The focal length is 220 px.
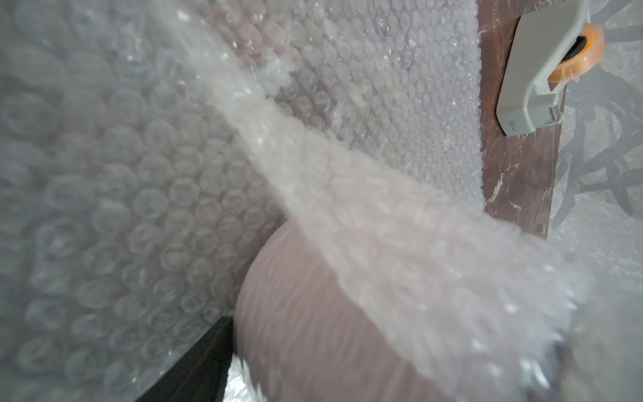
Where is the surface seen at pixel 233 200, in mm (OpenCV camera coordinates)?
(-37, 0, 97)

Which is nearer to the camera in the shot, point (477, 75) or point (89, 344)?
point (89, 344)

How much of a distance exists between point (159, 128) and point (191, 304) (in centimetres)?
6.5

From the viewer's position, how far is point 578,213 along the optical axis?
1.505 feet

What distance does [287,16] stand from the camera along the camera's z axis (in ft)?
0.330

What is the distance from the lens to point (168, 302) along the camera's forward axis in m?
0.087

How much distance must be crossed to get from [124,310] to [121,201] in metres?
0.036

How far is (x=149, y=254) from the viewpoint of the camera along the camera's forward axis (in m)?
0.082

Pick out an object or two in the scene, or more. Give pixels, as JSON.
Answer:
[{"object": "pale lilac-grey mug", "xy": [312, 330]}]

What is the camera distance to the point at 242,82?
0.306 ft

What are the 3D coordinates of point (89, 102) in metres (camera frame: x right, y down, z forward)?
(-0.071, -0.028, 0.069)

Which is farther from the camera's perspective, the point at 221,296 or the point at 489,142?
the point at 489,142

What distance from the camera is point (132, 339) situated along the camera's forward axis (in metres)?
0.082

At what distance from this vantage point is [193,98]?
0.277 feet

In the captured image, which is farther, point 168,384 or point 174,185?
point 174,185

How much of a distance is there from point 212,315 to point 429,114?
183mm

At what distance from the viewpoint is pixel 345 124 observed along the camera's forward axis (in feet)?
0.413

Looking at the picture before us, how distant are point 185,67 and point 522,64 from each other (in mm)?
308
